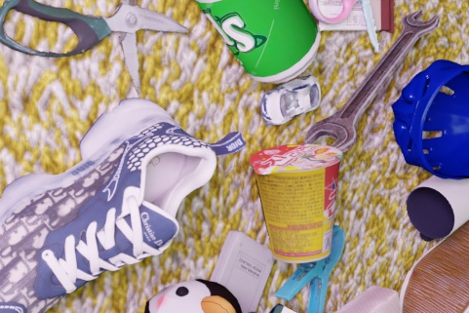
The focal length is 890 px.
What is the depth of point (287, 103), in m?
0.97
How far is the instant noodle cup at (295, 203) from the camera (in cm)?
97.6
